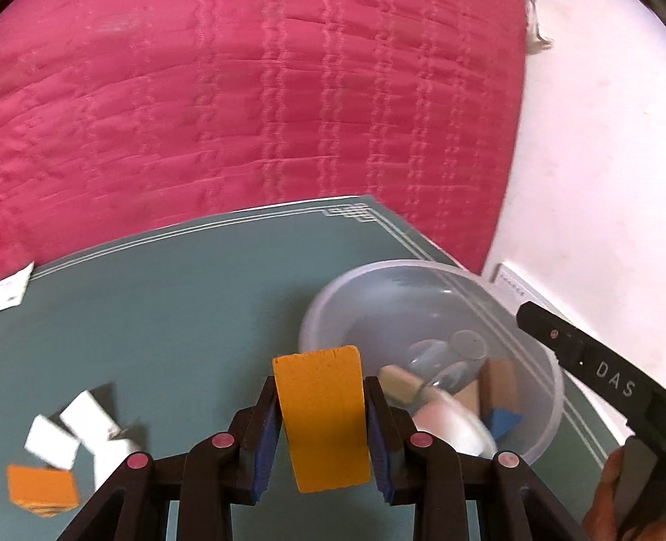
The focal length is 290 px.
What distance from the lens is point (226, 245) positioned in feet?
1.220

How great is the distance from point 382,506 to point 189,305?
252 millimetres

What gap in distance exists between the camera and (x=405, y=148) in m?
0.549

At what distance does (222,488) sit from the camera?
0.054 metres

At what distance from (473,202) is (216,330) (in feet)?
2.312

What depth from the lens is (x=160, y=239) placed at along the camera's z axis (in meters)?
0.381

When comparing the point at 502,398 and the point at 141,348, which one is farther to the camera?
the point at 141,348

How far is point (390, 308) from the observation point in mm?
278

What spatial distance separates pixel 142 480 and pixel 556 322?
7.58 inches

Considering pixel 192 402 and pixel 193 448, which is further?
pixel 192 402

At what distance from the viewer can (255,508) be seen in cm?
12.8

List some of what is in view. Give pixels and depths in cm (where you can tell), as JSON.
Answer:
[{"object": "clear bowl", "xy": [547, 382]}, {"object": "small orange block", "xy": [42, 489]}, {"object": "green table", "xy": [170, 316], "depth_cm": 25.8}]

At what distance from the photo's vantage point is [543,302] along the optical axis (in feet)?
2.312

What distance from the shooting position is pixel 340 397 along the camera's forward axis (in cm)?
9.3

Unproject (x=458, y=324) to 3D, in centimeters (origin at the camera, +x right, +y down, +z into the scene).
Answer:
(12.6, 5.1, 27.0)

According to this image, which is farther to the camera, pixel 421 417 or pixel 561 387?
pixel 561 387

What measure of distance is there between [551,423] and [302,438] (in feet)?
0.610

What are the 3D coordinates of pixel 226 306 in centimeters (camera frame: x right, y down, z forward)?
(-10.5, 3.5, 27.6)
